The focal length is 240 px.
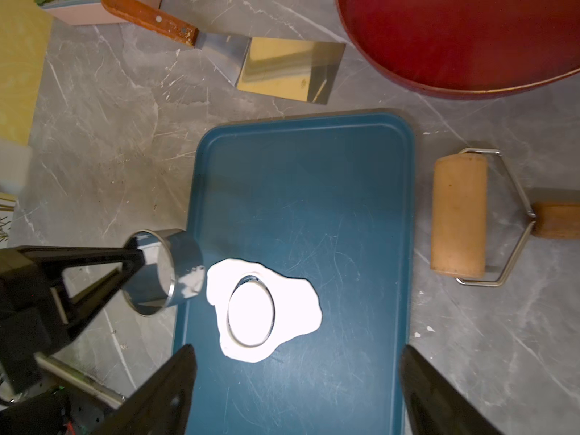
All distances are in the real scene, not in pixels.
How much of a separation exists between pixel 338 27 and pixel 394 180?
0.19 metres

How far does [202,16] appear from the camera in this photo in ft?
1.24

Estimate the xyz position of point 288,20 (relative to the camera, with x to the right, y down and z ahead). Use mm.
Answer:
(-2, -241, 323)

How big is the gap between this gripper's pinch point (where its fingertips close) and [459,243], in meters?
0.17

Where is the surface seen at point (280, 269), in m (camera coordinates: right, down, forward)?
(-0.010, 0.056, 0.282)

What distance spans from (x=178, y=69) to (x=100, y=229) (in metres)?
0.27

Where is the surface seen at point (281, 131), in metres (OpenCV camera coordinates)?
(-0.010, -0.099, 0.303)

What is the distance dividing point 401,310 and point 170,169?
0.35 m

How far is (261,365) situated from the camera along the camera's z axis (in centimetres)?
27.7

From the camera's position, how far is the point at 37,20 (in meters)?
0.55

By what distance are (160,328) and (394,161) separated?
0.36m

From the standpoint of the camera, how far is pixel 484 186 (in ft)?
0.65

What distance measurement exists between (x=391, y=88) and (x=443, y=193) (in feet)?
0.41

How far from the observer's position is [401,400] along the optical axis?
0.22 m

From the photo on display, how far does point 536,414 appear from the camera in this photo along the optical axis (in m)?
0.20

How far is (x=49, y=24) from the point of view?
56.6 cm

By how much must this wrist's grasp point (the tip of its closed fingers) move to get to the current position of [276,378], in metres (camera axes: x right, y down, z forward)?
(-0.016, 0.114, 0.174)

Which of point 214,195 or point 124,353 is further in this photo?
point 124,353

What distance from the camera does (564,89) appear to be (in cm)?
21.2

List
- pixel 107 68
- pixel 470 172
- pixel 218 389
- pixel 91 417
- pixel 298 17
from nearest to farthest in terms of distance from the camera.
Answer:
pixel 470 172 → pixel 218 389 → pixel 298 17 → pixel 91 417 → pixel 107 68

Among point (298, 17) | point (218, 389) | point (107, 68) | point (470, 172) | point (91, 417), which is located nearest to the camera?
point (470, 172)

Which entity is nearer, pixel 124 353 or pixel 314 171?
pixel 314 171

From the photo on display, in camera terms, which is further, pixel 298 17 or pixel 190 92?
pixel 190 92

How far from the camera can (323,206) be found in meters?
0.27

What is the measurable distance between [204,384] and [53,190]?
0.45 metres

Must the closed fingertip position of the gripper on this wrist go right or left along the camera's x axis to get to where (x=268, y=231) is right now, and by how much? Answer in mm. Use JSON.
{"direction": "left", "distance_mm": 27}

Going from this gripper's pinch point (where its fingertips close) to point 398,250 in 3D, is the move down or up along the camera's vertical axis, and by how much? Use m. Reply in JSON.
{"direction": "up", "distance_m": 0.021}
